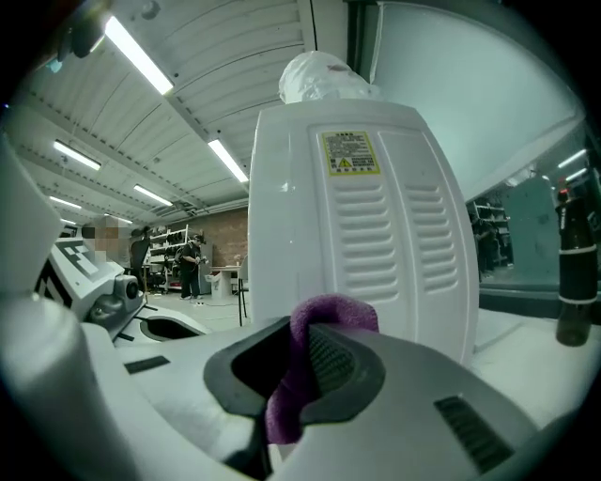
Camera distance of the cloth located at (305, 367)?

Close to 9.1 centimeters.

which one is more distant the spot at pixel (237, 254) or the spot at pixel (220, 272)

That's the spot at pixel (237, 254).

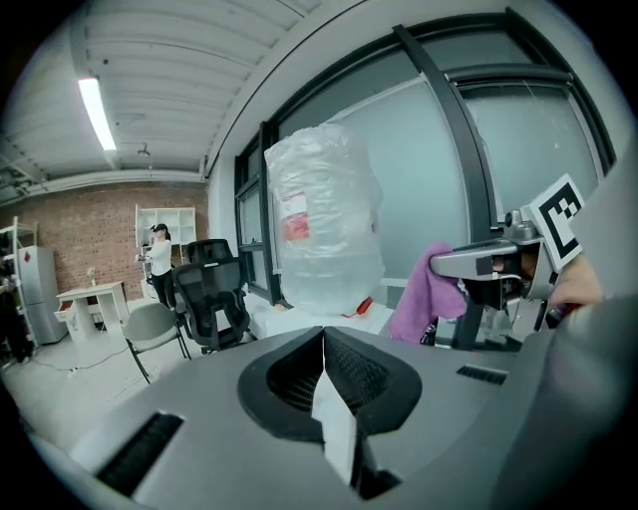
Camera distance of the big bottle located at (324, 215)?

Close to 28.3 centimeters.

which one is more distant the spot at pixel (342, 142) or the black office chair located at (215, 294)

That's the black office chair located at (215, 294).

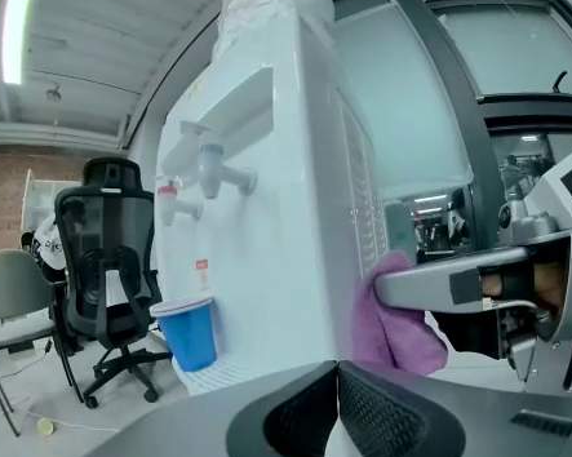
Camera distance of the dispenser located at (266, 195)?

Close to 19.3 centimeters.

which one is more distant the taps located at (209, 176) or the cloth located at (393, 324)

That's the taps.

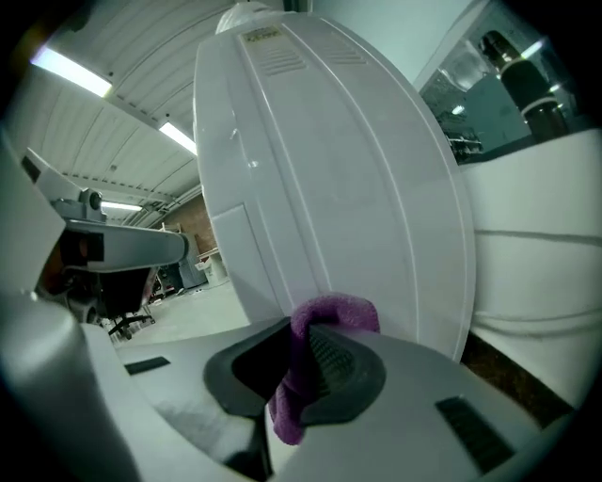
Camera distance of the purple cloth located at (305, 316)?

Close to 9.4 centimeters.

